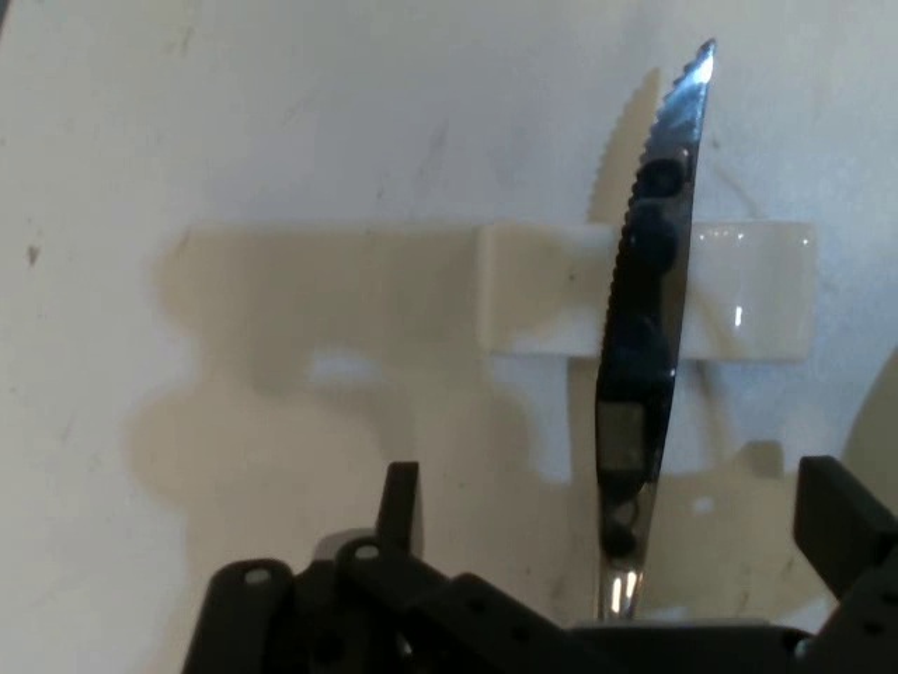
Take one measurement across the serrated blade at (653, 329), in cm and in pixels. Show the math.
Real span ≈ 1.6 cm
Edges: (607, 322), (679, 333)
Apparent span = sqrt((679 - 607)^2 + (333 - 322)^2) = 73 px
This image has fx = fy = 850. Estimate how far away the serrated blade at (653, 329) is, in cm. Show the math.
Depth = focal length * real span / apparent span = 850 * 1.6 / 73 = 18.6 cm
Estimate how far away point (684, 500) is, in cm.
21.1
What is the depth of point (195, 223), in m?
0.214
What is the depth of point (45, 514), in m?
0.223
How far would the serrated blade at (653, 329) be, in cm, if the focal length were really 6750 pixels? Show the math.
Depth = focal length * real span / apparent span = 6750 * 1.6 / 73 = 147.9 cm
